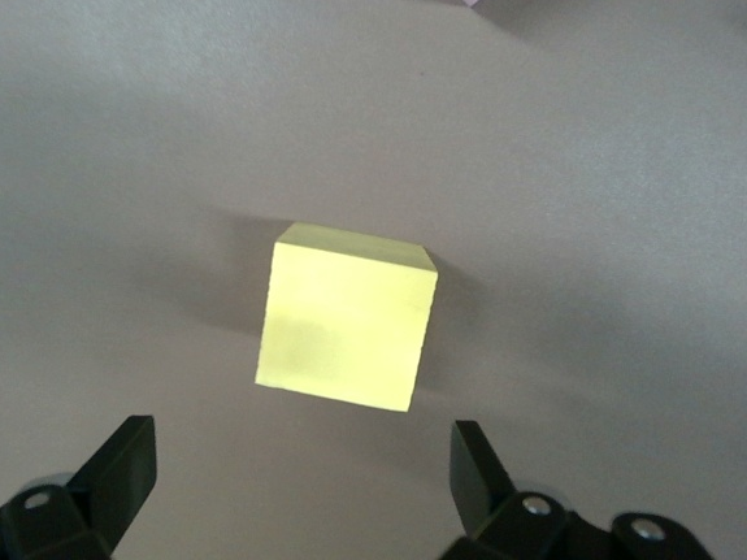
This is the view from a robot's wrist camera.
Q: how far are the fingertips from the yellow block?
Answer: 0.048 m
